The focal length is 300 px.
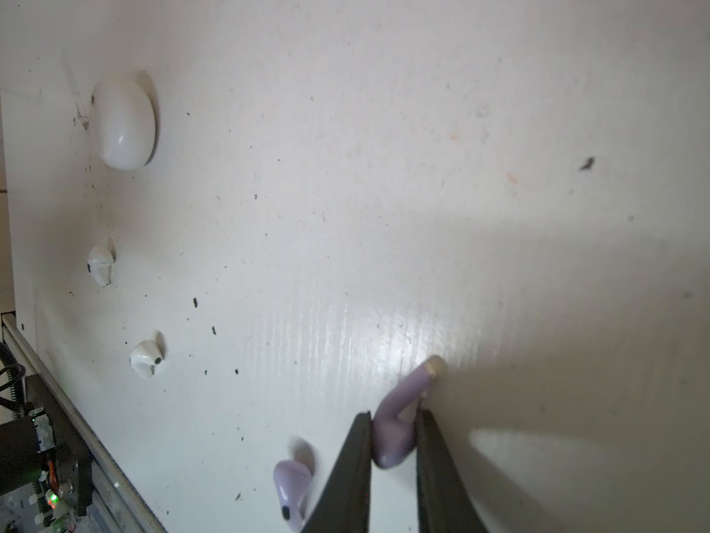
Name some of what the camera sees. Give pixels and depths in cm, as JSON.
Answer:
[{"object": "white table", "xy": [510, 138], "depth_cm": 7.1}, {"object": "white earbud", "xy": [146, 358], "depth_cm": 20.4}, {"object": "shut white case", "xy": [122, 122], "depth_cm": 17.9}, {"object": "loose lavender earbud", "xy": [291, 484], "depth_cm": 12.6}]

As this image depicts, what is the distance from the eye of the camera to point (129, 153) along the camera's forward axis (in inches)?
7.31

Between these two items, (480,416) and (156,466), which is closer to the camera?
(480,416)

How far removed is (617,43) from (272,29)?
0.385ft

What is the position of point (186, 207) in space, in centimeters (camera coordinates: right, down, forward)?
(-9.0, -3.0, 17.6)

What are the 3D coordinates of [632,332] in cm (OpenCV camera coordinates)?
(6.3, 1.4, 6.0)

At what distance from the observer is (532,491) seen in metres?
0.078

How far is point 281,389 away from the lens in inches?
5.48

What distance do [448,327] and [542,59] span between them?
0.070 metres

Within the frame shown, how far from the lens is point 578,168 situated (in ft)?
0.207

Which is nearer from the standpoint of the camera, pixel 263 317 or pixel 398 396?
pixel 398 396

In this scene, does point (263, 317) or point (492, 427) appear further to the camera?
point (263, 317)

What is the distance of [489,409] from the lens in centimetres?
8.3

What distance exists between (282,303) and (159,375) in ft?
0.464

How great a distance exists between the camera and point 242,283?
149mm

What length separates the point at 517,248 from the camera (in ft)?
0.241

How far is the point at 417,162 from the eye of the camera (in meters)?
0.087

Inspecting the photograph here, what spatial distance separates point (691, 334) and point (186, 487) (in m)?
0.261
